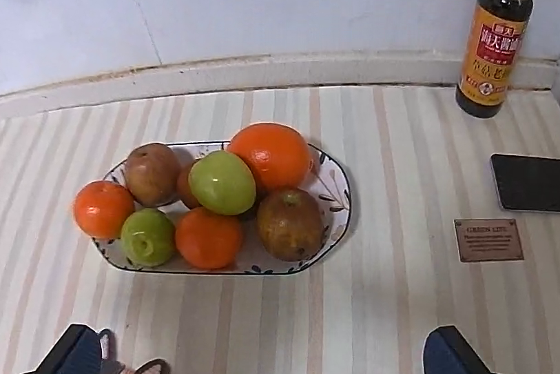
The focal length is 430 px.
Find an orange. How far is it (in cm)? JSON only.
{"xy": [277, 155], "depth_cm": 39.3}
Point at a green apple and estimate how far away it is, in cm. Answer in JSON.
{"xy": [223, 183], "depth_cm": 36.4}
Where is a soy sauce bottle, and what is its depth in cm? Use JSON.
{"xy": [503, 12], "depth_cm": 35.2}
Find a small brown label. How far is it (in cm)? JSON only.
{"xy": [483, 239], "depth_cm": 39.9}
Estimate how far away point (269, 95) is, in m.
0.54
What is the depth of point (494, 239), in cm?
39.8
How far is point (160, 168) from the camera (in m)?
0.42
